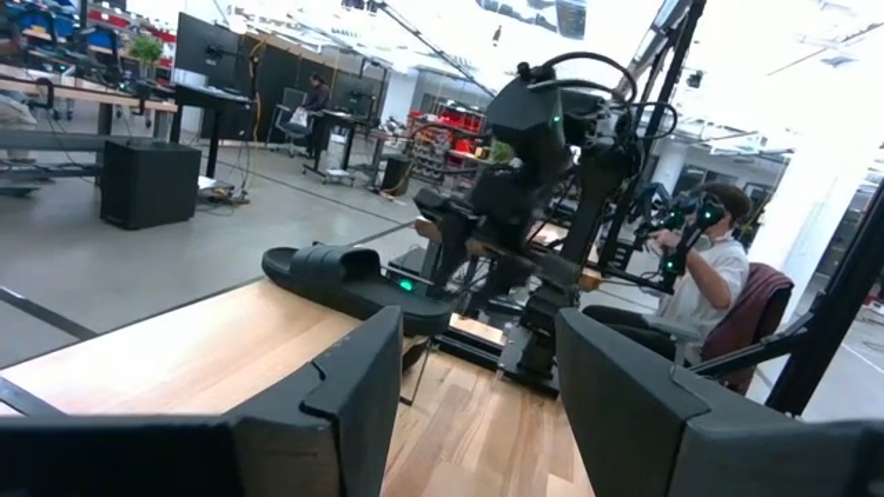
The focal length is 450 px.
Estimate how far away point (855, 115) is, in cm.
351.2
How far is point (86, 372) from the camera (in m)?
0.318
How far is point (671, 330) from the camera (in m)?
1.955
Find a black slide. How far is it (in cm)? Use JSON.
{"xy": [329, 274], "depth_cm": 50.6}
